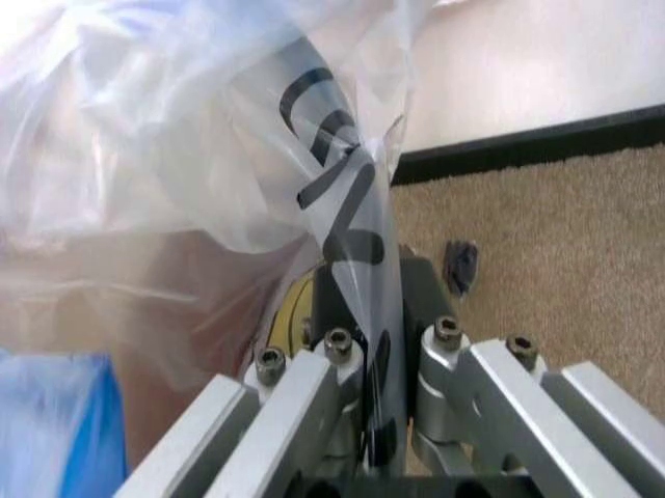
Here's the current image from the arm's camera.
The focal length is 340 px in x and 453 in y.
Between the surface at x=553, y=189 and the surface at x=640, y=361, the one more in the foreground is the surface at x=640, y=361.
The image puts the surface at x=525, y=189 at a depth of 0.453 m.
The distance from the camera to the surface at x=616, y=131 is 0.398 m.
Looking through the camera, the surface at x=462, y=245 is about 0.463 m away.
The straight-line distance between the surface at x=553, y=189 and the surface at x=463, y=149 is 0.120 m.
The camera depth at the surface at x=431, y=199 is 0.505 m.
The surface at x=463, y=149 appears at a camera distance of 0.463 m.
